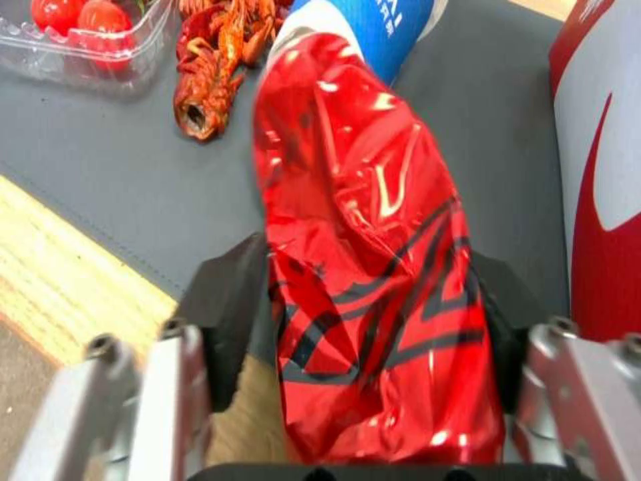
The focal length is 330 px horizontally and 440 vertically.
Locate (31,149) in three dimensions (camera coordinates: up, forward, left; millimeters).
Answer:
(35, 162, 146)

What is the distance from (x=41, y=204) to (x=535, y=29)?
1.351ft

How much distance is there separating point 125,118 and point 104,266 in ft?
0.253

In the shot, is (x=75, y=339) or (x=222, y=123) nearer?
(x=75, y=339)

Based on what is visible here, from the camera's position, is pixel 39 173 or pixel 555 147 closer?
pixel 39 173

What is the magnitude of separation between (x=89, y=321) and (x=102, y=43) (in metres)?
0.115

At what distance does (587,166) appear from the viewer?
14.4 cm

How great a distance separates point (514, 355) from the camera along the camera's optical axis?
0.082 metres

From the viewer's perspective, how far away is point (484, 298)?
0.092m

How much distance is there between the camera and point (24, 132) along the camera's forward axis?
0.545ft

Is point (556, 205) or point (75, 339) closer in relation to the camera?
point (75, 339)

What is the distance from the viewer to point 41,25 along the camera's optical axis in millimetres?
181

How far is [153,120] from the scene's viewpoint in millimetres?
182

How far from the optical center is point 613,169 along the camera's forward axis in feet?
0.413

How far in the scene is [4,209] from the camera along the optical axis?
14.3 centimetres

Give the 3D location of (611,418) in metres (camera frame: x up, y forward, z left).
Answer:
(-0.024, 0.059, -0.053)

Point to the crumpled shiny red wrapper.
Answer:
[373, 254]
